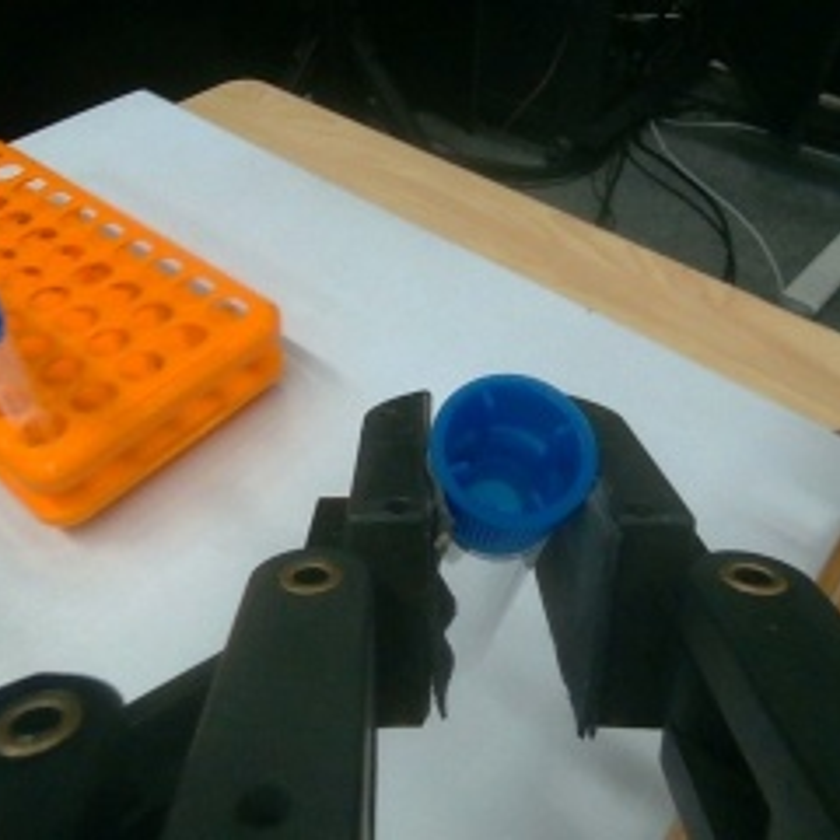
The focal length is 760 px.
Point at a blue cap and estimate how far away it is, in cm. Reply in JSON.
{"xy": [512, 446], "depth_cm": 9.0}
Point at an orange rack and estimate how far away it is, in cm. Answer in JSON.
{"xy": [141, 334], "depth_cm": 31.5}
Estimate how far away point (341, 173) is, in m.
0.528
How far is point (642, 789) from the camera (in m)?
0.242
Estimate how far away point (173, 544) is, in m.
0.303
